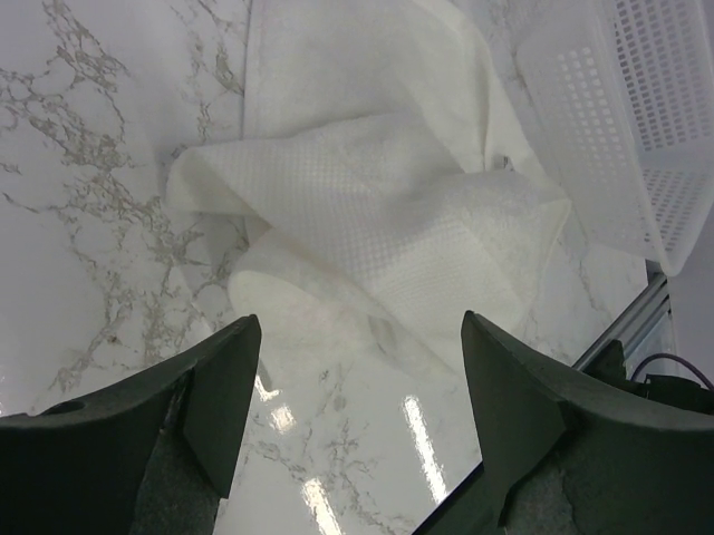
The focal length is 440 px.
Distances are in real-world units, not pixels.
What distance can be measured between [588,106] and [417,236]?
304mm

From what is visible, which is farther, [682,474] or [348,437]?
[348,437]

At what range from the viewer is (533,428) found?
87mm

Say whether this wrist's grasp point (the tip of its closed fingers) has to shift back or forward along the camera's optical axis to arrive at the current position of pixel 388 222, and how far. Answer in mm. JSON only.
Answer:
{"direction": "forward", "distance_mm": 109}

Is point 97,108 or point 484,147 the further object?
point 484,147

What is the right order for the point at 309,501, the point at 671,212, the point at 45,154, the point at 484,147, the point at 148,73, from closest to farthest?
the point at 45,154 → the point at 148,73 → the point at 309,501 → the point at 484,147 → the point at 671,212

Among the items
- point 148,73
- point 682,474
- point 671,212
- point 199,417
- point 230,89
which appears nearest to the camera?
point 682,474

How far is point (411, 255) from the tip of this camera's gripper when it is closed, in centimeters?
10.7

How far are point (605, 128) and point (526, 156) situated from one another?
0.274 ft

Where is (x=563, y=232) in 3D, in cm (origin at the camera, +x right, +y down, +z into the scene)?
(25.6, -4.7, 55.5)

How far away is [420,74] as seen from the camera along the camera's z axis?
39.5 cm

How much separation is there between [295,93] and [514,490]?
11.80 inches

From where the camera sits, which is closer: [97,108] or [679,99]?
[97,108]

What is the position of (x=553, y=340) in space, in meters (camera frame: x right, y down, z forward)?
(0.242, 0.091, 0.553)

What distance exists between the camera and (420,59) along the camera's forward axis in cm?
39.4

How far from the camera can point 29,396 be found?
23.7 cm

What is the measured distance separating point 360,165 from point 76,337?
198 mm

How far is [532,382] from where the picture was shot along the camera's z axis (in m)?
0.088

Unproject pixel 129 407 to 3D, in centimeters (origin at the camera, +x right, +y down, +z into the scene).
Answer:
(-3.9, 2.3, 7.3)

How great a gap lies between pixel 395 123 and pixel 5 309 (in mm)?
262

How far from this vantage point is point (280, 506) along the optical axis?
1.090 ft

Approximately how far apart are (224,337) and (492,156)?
403mm

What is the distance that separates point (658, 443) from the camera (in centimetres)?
5.0

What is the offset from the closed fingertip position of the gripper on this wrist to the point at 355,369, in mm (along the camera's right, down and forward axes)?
(-5, 66, 219)

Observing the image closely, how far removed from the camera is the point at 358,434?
14.72 inches

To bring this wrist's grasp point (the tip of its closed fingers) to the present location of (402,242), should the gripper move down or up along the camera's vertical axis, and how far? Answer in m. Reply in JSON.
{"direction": "up", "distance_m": 0.034}

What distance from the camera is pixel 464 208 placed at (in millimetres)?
265
